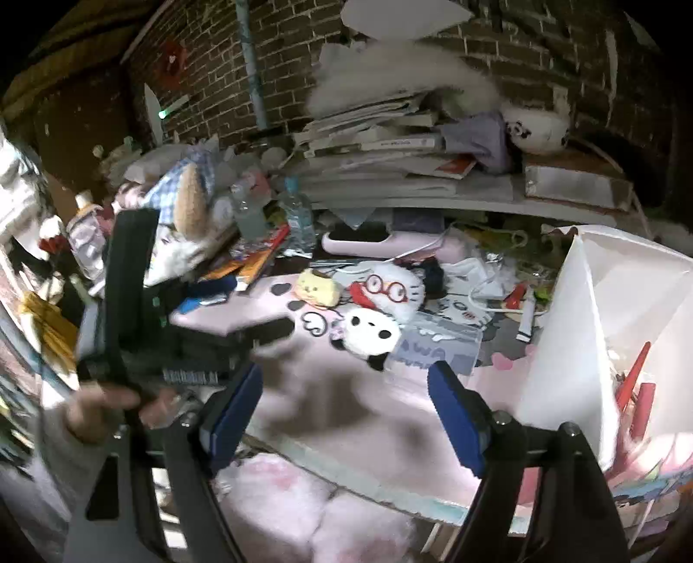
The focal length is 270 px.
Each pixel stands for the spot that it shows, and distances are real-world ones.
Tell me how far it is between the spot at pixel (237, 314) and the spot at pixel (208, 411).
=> That's roughly 257 mm.
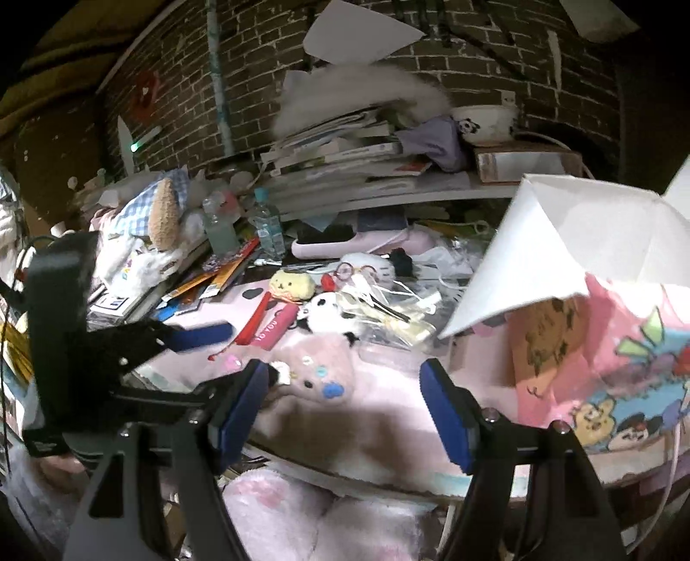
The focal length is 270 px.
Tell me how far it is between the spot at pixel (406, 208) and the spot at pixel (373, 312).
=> That's roughly 254 mm.
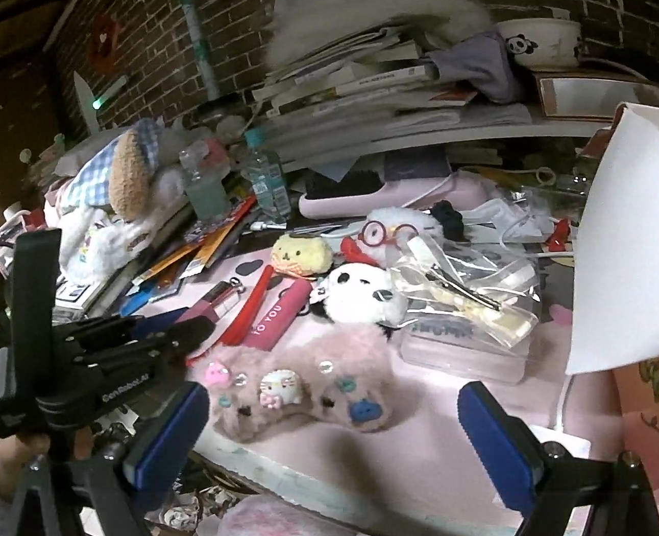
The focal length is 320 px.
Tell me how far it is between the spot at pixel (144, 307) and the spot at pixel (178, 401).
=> That's roughly 254 mm.
